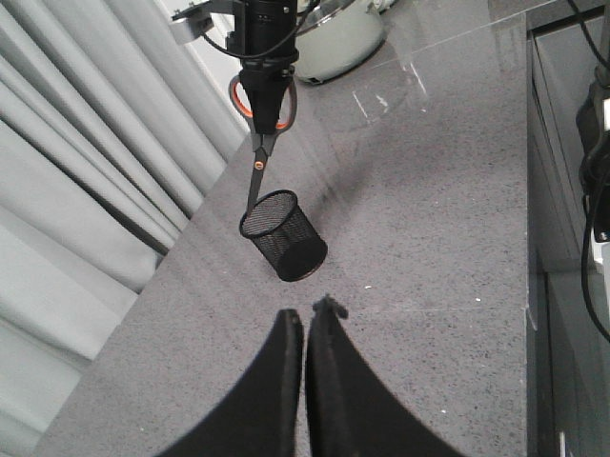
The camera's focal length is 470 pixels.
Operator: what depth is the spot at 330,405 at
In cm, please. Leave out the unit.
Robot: 7.5
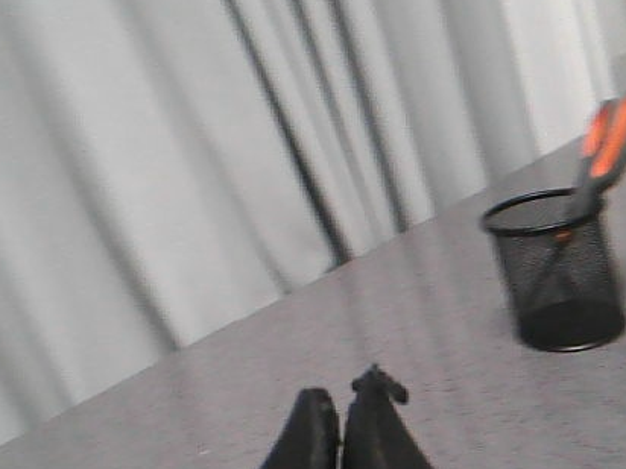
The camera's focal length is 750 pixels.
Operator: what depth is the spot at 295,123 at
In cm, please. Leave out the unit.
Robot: 82.7
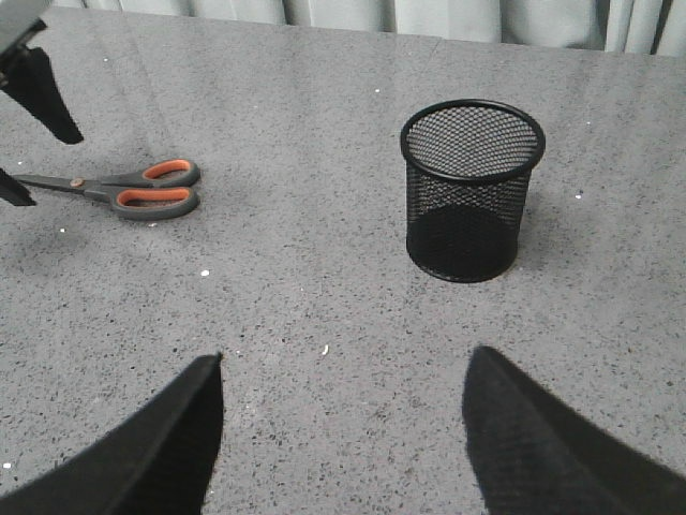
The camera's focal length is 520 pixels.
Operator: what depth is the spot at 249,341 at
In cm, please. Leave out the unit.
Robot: 34.9
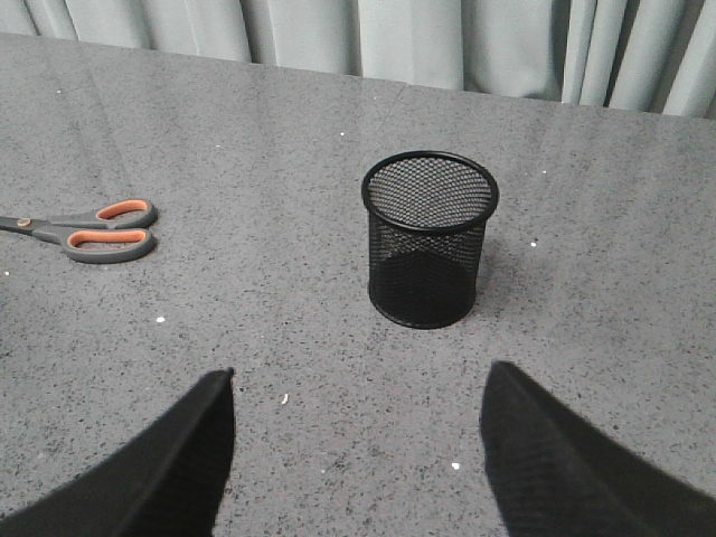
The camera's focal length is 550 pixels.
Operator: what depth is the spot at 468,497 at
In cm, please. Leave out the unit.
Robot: 30.2
